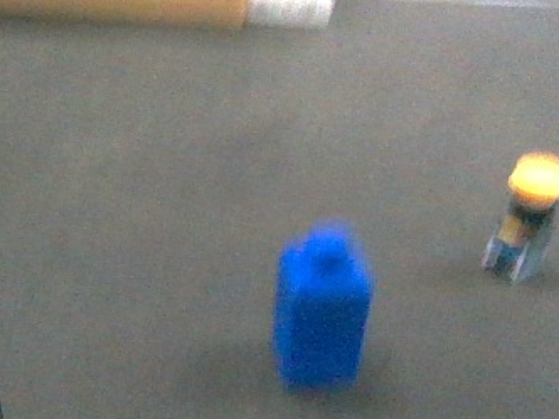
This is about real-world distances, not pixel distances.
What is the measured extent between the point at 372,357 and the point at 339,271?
84 mm

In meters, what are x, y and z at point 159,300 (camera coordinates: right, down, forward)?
(-0.086, 0.065, 0.478)

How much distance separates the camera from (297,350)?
38.9 centimetres

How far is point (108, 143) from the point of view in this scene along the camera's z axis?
71.0 centimetres

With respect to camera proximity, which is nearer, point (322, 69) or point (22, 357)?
point (22, 357)

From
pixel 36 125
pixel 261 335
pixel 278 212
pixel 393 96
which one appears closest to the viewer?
pixel 261 335

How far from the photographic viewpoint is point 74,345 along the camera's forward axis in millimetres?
428

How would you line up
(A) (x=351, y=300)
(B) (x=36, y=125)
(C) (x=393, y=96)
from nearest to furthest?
(A) (x=351, y=300) < (B) (x=36, y=125) < (C) (x=393, y=96)

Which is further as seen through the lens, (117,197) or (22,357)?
(117,197)

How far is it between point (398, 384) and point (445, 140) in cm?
41.8

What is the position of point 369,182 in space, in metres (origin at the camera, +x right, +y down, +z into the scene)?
(0.084, -0.025, 0.666)

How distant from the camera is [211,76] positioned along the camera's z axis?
924mm

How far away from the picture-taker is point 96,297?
1.560ft

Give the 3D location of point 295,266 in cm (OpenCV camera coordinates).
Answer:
(0.9, 3.3, 38.6)

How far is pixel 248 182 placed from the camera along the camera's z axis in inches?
25.64

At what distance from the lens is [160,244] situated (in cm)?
54.5

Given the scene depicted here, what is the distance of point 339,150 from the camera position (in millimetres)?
732

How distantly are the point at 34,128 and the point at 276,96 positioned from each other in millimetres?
299

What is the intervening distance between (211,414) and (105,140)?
0.41 metres

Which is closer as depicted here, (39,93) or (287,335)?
(287,335)

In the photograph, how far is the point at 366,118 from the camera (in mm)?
822

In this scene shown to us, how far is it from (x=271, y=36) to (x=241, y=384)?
0.83m

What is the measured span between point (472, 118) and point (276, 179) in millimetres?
304
